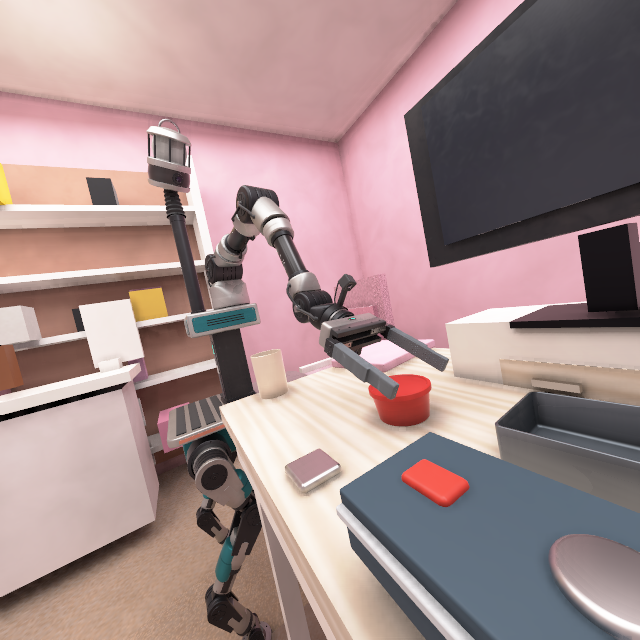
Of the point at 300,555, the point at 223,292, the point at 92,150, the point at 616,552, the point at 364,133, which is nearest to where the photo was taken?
the point at 616,552

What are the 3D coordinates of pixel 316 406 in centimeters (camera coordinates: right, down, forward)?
(-0.8, 18.9, 56.7)

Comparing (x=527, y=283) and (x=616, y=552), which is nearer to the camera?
(x=616, y=552)

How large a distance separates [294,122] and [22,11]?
1720 millimetres

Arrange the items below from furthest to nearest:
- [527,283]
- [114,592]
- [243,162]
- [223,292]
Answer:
[243,162]
[527,283]
[114,592]
[223,292]

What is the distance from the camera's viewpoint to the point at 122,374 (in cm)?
126.6

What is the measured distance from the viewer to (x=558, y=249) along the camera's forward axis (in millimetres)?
1482

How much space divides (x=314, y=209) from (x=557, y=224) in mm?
2539

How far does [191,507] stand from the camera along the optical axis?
1519 mm

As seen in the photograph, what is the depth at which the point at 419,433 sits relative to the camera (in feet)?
1.266

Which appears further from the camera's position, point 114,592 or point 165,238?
point 165,238

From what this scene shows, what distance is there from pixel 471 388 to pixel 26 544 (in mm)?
1853

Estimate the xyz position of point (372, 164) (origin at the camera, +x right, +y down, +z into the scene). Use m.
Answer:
(0.510, -1.510, 2.519)

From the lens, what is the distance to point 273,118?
233.3cm

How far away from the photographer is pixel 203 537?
50.57 inches

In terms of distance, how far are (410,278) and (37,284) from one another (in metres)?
2.640

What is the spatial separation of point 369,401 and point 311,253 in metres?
2.305

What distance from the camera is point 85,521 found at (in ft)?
3.938

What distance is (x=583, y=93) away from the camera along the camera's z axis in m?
0.361

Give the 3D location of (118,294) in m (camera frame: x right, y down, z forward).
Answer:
(-1.400, -0.177, 1.802)

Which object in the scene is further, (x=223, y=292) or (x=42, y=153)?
(x=42, y=153)

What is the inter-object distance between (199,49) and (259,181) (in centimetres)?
91.8

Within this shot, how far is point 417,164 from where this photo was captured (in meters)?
0.603
